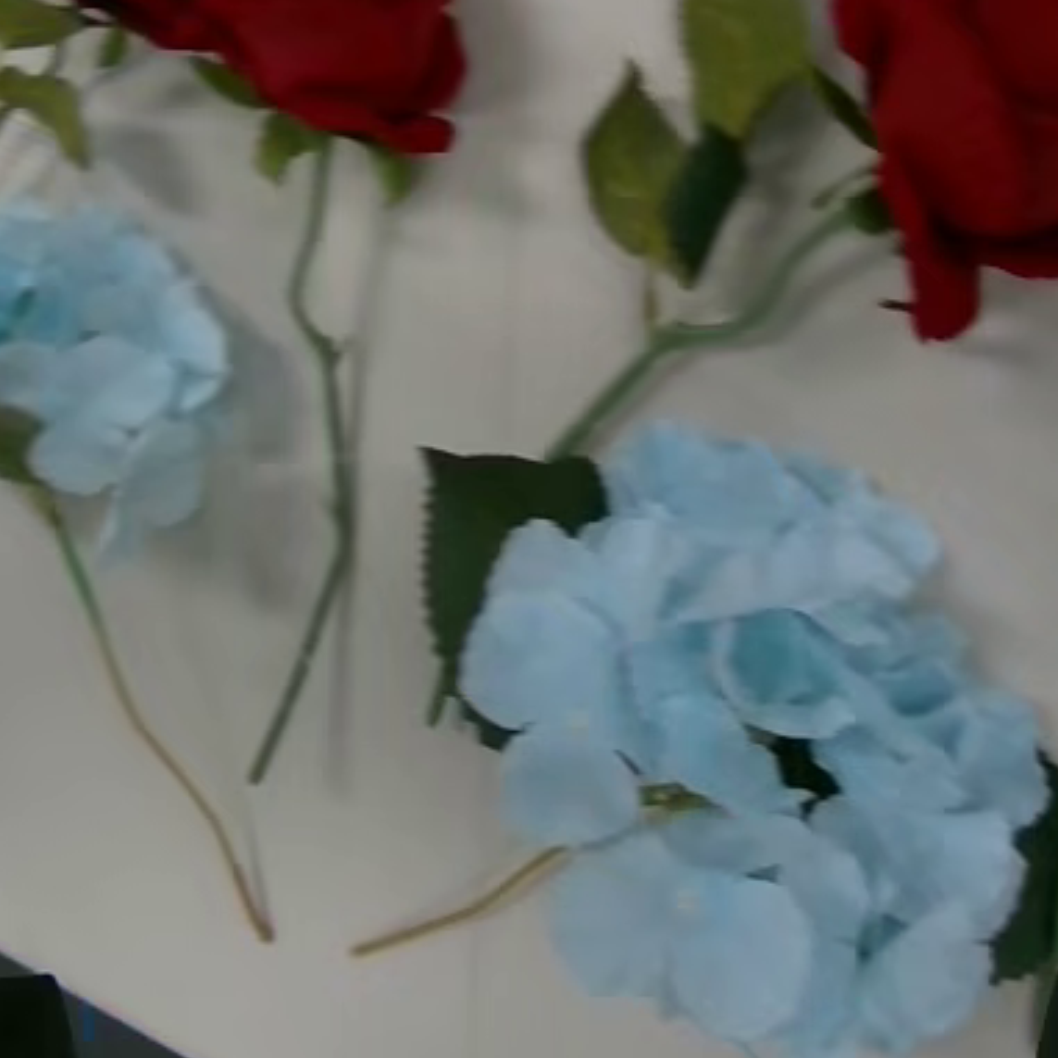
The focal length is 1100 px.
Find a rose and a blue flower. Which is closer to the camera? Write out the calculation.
Rose: at (1023, 90), depth ≈ 20.8 cm
Blue flower: at (653, 695), depth ≈ 25.7 cm
Comparison: 20.8 < 25.7
Closer to the camera: rose
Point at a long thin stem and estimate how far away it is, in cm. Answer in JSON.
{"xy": [329, 362], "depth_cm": 39.1}
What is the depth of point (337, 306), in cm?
38.7
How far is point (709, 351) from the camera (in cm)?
32.3
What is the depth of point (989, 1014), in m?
0.317
